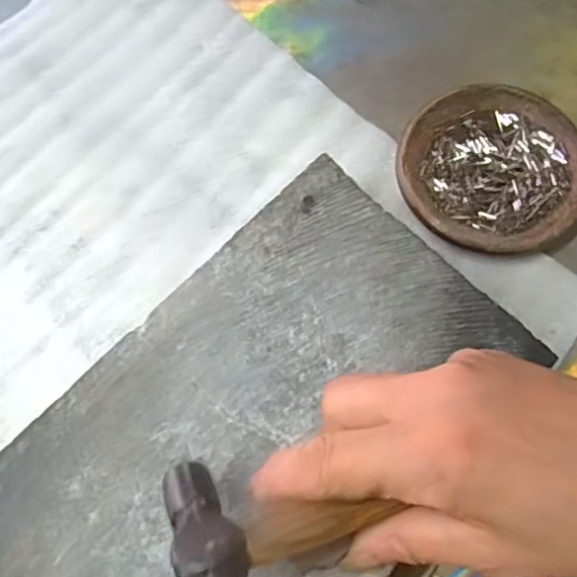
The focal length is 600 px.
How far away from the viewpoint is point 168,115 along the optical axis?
1.279 ft

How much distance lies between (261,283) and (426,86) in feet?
0.665

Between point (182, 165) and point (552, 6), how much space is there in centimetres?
28.3

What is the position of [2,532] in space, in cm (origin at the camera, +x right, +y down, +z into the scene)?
(-11.6, 9.8, 25.5)

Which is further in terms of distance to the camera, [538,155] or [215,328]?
[538,155]

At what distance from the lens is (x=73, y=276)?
1.169 feet

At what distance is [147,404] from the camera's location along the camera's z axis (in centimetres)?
26.8

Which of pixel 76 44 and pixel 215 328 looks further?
pixel 76 44

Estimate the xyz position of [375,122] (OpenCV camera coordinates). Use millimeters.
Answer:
(57, -109, 383)

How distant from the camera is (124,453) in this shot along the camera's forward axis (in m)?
0.262

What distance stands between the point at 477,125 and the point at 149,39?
0.768 feet

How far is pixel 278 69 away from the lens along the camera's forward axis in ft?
1.317

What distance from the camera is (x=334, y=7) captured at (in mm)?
419

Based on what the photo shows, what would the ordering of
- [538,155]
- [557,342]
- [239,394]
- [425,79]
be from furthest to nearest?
[425,79]
[538,155]
[557,342]
[239,394]

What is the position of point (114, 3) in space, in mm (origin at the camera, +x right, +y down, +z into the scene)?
(-126, -207, 432)

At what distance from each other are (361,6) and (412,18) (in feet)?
0.124

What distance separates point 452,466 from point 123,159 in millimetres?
287

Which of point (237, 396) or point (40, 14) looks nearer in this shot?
point (237, 396)

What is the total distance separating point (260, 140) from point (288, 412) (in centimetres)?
19.0

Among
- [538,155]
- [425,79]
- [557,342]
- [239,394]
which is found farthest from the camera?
[425,79]

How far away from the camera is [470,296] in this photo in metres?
0.276

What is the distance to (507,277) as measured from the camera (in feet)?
1.113

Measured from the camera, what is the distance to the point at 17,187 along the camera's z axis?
38.1 cm
